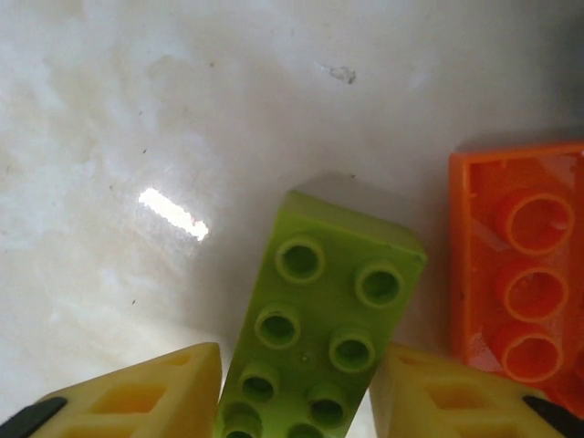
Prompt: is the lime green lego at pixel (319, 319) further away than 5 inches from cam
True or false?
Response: false

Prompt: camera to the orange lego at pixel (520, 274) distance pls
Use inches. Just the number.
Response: 3.0

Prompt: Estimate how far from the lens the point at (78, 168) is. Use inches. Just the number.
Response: 3.7

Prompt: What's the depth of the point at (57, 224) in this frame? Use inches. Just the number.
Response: 3.9

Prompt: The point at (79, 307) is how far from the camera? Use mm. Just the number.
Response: 106

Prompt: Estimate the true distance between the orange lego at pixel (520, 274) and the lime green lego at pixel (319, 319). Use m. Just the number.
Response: 0.044

